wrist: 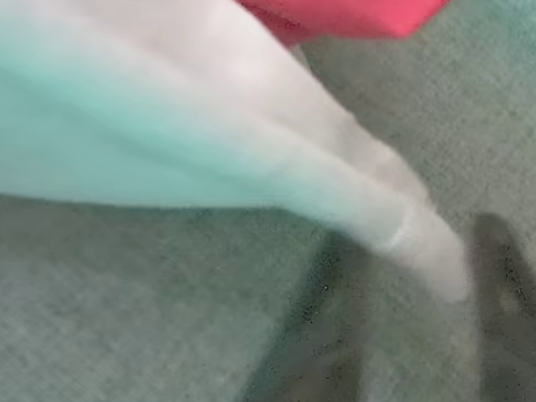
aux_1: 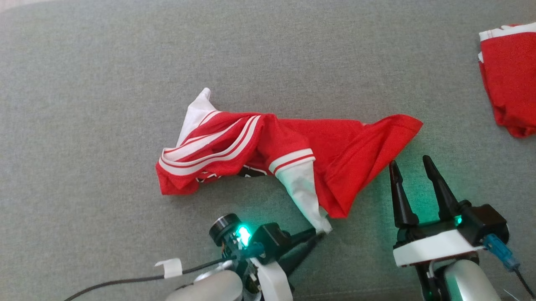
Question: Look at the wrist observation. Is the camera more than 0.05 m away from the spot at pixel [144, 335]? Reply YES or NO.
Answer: YES.

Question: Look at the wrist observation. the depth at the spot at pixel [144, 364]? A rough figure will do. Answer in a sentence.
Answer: By my estimate, the spot at pixel [144, 364] is 0.11 m from the camera.

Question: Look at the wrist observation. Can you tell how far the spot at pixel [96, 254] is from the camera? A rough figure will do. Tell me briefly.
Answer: The depth of the spot at pixel [96, 254] is 0.12 m.

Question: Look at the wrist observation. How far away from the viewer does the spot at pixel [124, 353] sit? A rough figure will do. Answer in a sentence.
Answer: The distance between the lens and the spot at pixel [124, 353] is 0.11 m.

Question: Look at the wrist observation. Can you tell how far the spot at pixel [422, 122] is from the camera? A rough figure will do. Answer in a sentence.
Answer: The depth at the spot at pixel [422, 122] is 0.15 m.

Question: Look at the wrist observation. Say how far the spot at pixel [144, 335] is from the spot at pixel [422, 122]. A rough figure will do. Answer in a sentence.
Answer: Measured point to point, the spot at pixel [144, 335] and the spot at pixel [422, 122] are 0.08 m apart.

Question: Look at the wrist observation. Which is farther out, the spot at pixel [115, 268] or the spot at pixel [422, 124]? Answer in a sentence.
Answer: Depth comparison of the spot at pixel [115, 268] and the spot at pixel [422, 124]: the farther is the spot at pixel [422, 124].

